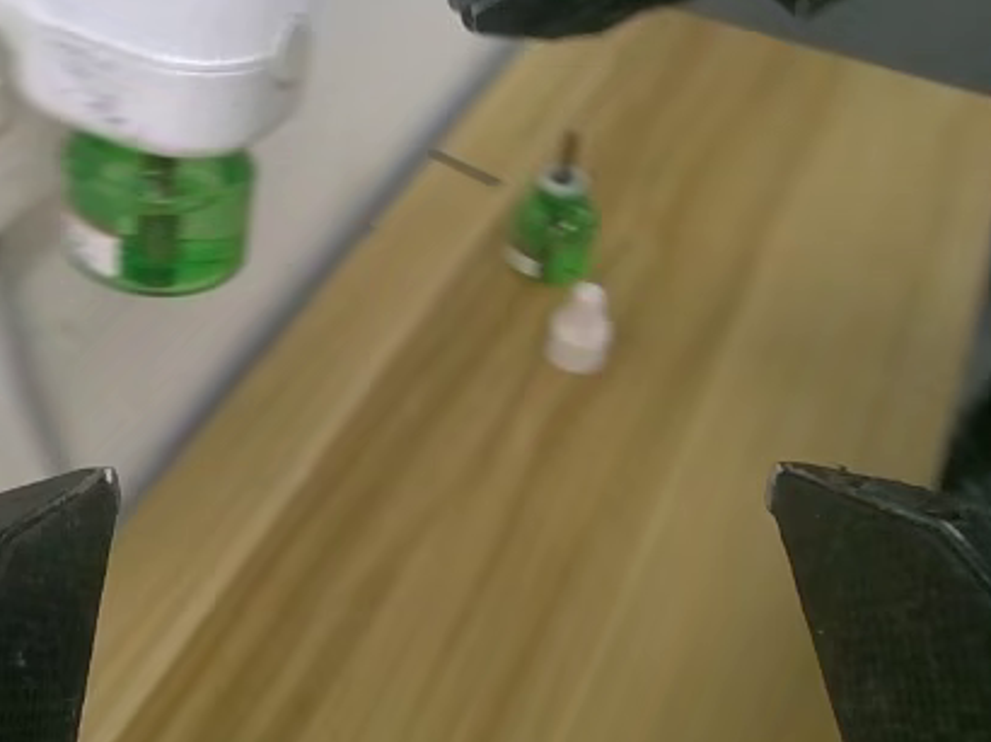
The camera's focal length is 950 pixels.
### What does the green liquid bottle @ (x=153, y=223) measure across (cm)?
3.9 cm

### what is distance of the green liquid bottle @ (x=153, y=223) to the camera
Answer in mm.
200 mm

